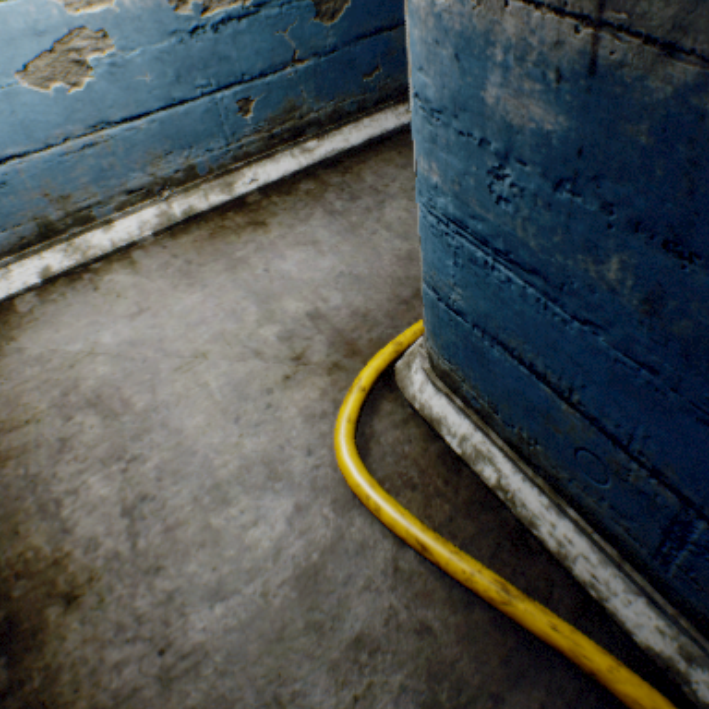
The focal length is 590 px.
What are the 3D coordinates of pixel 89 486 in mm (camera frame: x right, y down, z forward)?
(-943, 449, 2348)

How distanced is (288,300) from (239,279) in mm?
314

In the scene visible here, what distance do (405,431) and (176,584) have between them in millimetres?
895

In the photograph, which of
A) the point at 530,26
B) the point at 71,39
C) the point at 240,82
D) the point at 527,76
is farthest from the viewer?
the point at 240,82

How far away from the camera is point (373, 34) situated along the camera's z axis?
3260 mm

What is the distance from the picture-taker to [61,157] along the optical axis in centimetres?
283

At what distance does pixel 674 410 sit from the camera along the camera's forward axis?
1.22 meters

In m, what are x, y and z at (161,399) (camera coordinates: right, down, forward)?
(-0.77, 0.16, 2.56)

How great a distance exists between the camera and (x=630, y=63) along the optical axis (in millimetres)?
852

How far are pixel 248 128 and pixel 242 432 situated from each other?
70.0 inches

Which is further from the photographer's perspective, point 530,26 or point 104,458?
point 104,458

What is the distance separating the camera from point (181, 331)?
2789 mm

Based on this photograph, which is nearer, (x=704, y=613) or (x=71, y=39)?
(x=704, y=613)

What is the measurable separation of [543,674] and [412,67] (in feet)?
5.52

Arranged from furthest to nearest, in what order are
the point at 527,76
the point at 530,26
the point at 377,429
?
1. the point at 377,429
2. the point at 527,76
3. the point at 530,26

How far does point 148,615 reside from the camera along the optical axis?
80.1 inches

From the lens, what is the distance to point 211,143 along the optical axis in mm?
3176

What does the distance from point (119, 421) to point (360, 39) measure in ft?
7.92

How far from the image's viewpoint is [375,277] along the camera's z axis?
285cm

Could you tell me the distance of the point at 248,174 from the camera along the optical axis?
133 inches

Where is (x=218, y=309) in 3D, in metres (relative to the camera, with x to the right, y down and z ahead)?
(-0.63, -0.23, 2.85)

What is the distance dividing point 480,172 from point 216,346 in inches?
66.0

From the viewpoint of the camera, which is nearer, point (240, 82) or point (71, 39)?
point (71, 39)
